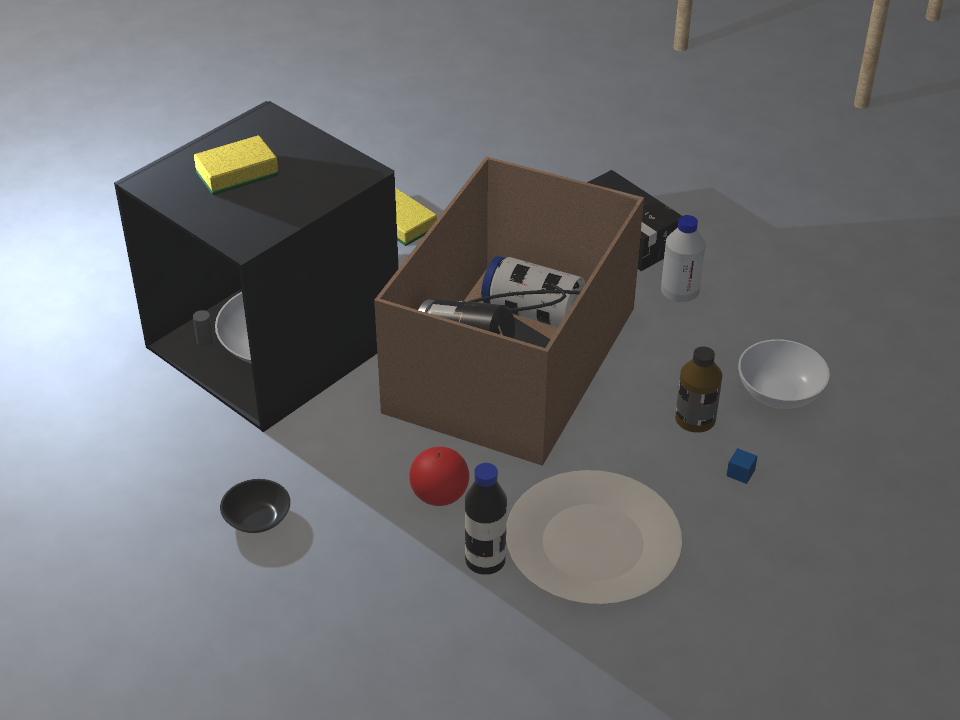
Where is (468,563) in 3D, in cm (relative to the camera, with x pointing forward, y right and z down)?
(206.7, -1.5, 27.3)

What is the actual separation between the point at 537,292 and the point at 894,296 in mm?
596

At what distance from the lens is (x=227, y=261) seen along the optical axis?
243.7 centimetres

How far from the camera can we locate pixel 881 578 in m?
2.061

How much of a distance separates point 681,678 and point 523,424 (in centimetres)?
43.3

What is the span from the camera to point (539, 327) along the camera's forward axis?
243.1cm

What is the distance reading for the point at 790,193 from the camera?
2699mm

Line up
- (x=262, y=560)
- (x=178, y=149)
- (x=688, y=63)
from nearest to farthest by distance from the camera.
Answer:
1. (x=262, y=560)
2. (x=178, y=149)
3. (x=688, y=63)

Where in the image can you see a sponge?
(236,165)

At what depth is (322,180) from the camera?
2192 millimetres

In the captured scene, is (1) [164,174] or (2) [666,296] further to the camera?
(2) [666,296]

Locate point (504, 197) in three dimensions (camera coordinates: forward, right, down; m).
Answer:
(2.429, 0.039, -0.256)

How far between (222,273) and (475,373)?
51.9 centimetres

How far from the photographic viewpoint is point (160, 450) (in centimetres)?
223.4

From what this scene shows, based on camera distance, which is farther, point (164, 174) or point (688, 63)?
point (688, 63)

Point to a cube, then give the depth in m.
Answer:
[741,466], 2.171 m

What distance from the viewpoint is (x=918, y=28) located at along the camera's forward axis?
10.216 ft

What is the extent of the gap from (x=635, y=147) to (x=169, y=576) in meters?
1.221

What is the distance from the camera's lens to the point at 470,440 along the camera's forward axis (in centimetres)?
224.5
